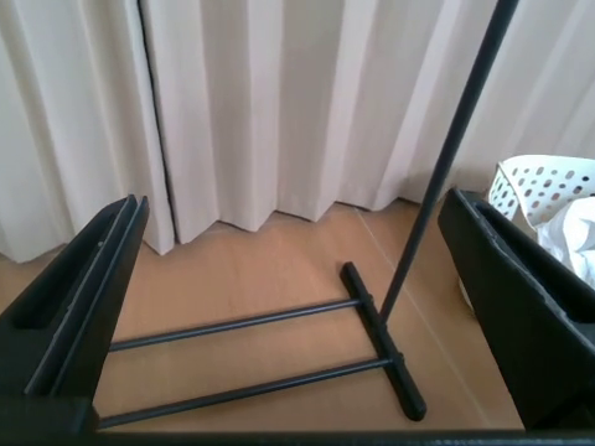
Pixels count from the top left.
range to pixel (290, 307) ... 1008mm.
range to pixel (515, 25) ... 978mm.
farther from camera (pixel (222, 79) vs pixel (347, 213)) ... Pixel (347, 213).
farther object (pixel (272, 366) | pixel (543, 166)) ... Pixel (543, 166).
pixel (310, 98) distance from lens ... 953mm.
